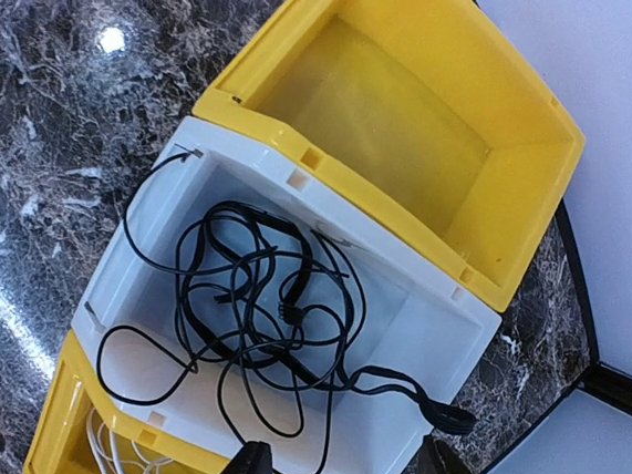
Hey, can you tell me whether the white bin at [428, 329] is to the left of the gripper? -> nope
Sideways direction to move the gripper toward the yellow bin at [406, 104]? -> right
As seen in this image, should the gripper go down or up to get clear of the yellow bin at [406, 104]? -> down
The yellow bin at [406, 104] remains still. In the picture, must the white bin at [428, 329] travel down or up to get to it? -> up
